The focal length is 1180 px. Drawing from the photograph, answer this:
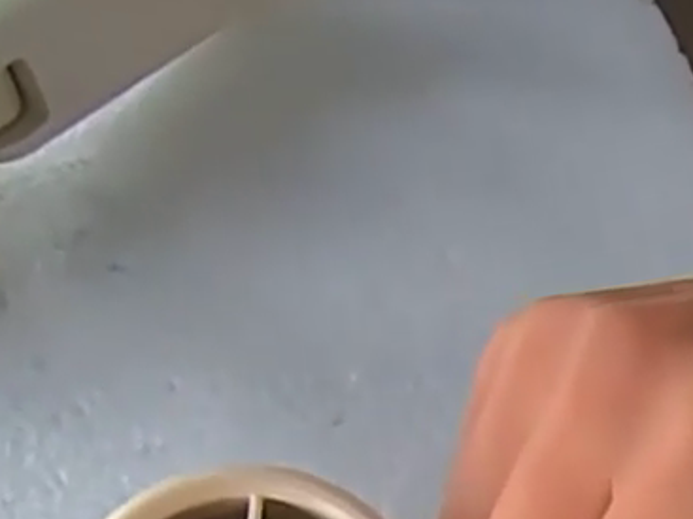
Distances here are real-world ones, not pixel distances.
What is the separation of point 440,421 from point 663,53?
154 mm

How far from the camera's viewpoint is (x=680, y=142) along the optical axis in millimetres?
316

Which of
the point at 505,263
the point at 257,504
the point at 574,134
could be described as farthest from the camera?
the point at 574,134

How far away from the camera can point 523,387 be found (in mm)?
185

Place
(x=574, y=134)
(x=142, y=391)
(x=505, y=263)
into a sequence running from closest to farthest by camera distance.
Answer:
(x=142, y=391), (x=505, y=263), (x=574, y=134)

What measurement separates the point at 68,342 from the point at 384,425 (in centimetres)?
7.3

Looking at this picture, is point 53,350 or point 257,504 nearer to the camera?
point 257,504

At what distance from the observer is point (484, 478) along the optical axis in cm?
18.6

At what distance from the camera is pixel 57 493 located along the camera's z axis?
9.46 inches

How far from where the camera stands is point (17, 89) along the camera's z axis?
279mm

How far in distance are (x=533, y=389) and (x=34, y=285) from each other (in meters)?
0.141

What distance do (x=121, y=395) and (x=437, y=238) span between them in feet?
0.283

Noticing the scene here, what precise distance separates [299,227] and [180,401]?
0.057 m

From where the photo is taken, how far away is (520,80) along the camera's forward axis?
33.7cm

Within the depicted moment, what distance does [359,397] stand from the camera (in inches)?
10.04

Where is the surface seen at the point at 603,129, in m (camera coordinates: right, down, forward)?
(0.071, -0.036, 0.323)

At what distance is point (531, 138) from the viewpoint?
1.057ft

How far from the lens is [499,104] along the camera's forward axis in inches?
12.91

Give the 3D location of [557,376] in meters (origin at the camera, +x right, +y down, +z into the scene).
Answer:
(0.032, 0.018, 0.178)

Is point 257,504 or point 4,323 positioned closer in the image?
point 257,504

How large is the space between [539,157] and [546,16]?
59 millimetres

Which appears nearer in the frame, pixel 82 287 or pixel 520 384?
pixel 520 384

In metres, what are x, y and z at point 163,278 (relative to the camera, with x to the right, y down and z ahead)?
(-0.042, 0.004, 0.279)
